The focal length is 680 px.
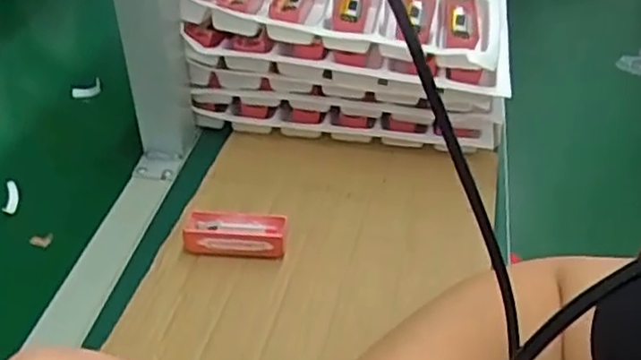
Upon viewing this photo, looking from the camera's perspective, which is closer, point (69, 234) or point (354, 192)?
point (354, 192)

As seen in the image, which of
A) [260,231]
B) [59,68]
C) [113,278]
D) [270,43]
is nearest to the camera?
[260,231]

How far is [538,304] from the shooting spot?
0.39m

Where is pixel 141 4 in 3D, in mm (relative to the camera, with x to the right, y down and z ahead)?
(-147, -144, 558)

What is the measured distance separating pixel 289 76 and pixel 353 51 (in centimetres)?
6.4

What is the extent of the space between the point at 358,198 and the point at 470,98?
13.1 centimetres

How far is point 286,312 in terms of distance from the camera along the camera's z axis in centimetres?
50.7

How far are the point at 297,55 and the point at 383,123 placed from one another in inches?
4.06

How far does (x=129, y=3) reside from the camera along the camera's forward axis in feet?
1.82

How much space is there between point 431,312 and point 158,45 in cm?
35.9

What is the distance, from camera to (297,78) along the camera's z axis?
613 millimetres

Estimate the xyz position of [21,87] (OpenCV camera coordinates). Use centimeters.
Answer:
(-53.5, -16.6, 122.3)

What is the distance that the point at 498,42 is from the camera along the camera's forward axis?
1.893 ft

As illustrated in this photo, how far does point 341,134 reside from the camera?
64.8 centimetres

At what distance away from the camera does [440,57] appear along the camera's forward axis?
57.3cm

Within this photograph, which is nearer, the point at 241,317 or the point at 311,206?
the point at 241,317

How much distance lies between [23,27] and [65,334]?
662 mm

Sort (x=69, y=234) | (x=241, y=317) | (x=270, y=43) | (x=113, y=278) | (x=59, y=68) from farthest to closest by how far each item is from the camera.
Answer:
(x=59, y=68), (x=69, y=234), (x=113, y=278), (x=270, y=43), (x=241, y=317)

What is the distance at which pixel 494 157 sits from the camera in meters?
0.64

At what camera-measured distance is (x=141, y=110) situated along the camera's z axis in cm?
63.0

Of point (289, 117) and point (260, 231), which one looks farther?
point (289, 117)

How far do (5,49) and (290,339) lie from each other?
90.0cm

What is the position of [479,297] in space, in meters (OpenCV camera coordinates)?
(0.086, 0.064, 0.368)
